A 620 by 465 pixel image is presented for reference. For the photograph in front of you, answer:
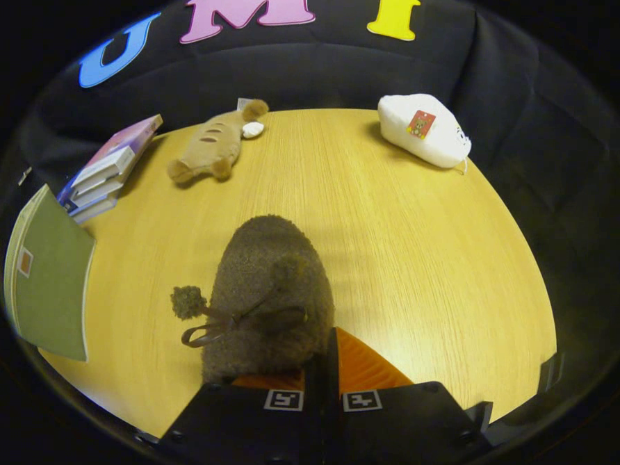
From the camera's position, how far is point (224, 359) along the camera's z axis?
0.099m

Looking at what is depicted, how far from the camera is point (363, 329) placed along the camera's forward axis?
0.206 m

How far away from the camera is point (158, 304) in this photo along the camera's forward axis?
0.228 metres

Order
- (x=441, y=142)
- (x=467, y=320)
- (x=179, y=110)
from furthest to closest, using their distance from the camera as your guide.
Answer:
1. (x=179, y=110)
2. (x=441, y=142)
3. (x=467, y=320)

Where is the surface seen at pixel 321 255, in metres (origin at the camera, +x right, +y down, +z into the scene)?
(0.013, 0.030, 0.262)

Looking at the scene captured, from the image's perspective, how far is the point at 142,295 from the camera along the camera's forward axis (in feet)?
0.771

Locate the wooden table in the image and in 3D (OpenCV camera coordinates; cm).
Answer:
(418, 260), at (13.0, 3.9, 25.1)

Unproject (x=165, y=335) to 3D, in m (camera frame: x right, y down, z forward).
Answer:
(-0.176, 0.136, 0.205)

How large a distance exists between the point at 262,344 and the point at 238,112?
477 millimetres

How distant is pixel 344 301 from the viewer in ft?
0.744

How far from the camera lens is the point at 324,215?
298 millimetres

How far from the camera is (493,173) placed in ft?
2.068

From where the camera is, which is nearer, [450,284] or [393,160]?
[450,284]

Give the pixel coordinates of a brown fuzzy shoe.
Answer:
(265, 297)

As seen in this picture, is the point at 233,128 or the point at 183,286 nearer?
the point at 183,286

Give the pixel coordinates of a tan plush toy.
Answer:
(213, 146)

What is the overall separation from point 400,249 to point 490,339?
0.180 metres

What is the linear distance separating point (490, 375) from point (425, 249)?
8.39 inches

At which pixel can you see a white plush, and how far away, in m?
(425, 130), 0.270 m

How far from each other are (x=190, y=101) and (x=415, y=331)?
0.779 m

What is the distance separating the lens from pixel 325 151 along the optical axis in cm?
39.1
